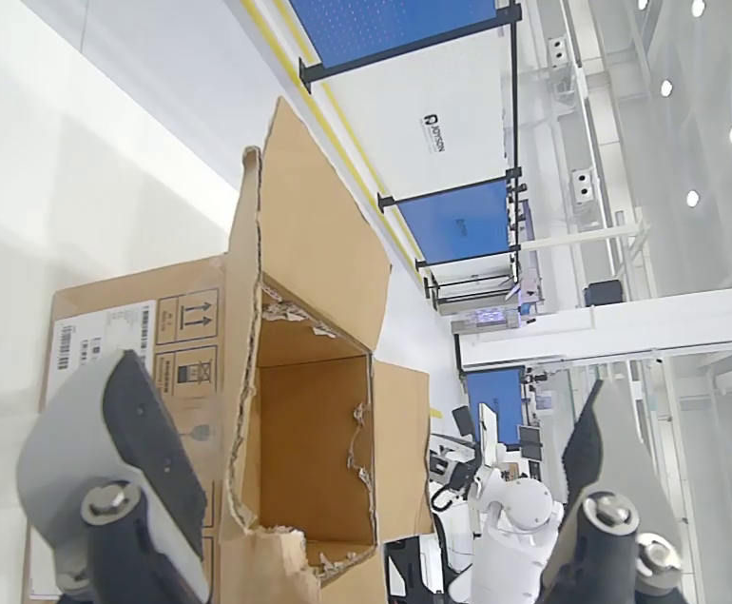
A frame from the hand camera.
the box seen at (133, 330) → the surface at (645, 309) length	5.87 m
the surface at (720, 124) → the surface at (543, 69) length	2.23 m
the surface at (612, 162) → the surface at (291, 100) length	5.62 m
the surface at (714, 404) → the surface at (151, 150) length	7.36 m
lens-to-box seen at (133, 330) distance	0.30 m
